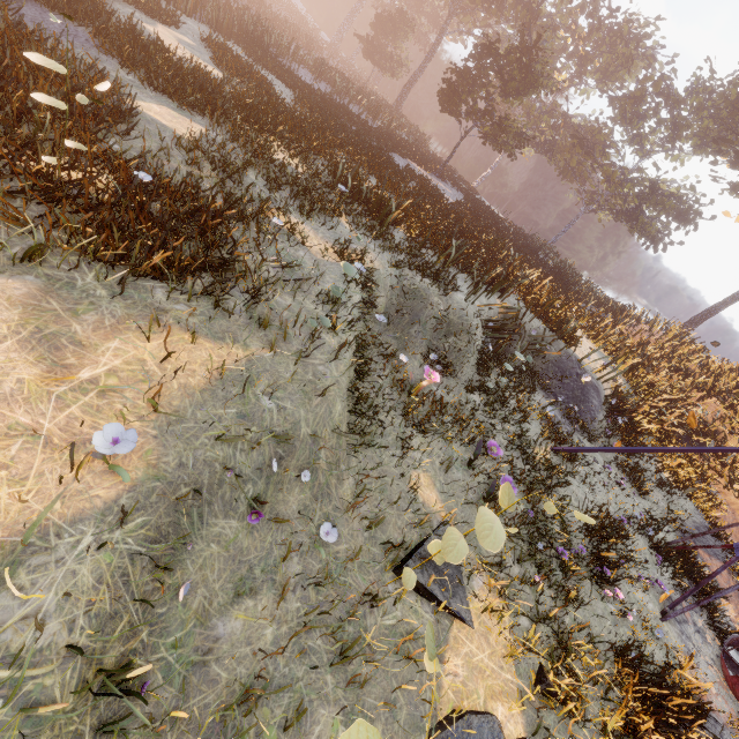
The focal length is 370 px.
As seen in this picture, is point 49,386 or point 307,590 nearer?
point 49,386

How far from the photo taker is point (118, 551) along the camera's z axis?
2510 mm

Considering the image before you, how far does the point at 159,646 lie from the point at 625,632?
23.8 feet

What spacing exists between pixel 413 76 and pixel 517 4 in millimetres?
10557

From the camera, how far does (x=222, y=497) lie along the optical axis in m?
3.50

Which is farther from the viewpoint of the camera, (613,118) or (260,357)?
(613,118)

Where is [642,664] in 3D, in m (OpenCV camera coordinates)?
(4.21, 4.55, 5.70)

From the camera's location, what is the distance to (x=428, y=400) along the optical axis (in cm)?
767

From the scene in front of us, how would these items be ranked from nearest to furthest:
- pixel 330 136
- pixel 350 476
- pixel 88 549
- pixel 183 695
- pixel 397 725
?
pixel 88 549 < pixel 183 695 < pixel 397 725 < pixel 350 476 < pixel 330 136

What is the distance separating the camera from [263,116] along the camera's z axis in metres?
10.7

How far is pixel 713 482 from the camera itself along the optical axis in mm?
15047

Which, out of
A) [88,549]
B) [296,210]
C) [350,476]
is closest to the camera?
[88,549]

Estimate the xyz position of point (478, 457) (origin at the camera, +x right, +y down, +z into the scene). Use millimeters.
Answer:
(2177, 1762, 7371)

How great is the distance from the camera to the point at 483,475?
7.06m

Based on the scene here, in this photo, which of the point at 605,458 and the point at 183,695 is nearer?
the point at 183,695

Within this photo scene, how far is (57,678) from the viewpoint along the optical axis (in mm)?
2045

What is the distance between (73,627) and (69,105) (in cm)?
678

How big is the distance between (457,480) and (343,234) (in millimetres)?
5813

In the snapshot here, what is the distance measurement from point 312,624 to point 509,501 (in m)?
2.34

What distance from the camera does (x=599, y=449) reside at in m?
8.74

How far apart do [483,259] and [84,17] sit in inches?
523

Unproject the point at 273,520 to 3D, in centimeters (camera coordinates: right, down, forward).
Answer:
(-105, 164, 403)

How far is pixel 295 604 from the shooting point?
378cm
